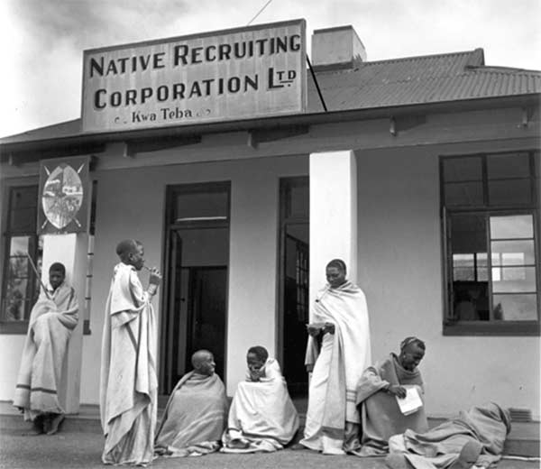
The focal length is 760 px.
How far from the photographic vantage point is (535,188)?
8.87 meters

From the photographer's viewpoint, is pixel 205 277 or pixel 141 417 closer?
pixel 141 417

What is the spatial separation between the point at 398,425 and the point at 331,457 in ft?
2.26

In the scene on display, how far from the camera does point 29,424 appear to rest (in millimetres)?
8938

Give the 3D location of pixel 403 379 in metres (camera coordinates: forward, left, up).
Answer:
(7.27, -1.27, -1.39)

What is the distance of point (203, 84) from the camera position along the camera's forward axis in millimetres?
8852

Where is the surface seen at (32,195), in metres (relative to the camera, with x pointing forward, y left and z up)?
(11.16, 3.50, 0.58)

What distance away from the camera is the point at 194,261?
11.0 meters

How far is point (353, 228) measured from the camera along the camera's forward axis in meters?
8.19

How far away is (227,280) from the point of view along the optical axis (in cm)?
1022

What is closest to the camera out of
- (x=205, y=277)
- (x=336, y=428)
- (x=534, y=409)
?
(x=336, y=428)

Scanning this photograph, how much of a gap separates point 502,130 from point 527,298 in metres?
2.17

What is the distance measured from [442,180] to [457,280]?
1227 millimetres

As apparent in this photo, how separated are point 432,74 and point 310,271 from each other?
5580 mm

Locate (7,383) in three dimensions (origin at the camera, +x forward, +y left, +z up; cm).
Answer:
(1055, 366, -208)

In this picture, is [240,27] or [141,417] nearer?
[141,417]

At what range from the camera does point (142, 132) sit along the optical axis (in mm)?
8859

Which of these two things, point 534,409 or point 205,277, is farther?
point 205,277

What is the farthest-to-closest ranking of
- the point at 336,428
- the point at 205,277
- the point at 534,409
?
the point at 205,277 → the point at 534,409 → the point at 336,428

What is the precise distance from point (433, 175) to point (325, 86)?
145 inches

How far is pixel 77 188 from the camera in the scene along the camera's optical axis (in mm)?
9375

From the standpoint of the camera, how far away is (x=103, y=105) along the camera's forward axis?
9227 mm

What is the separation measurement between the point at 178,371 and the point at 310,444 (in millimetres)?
3926
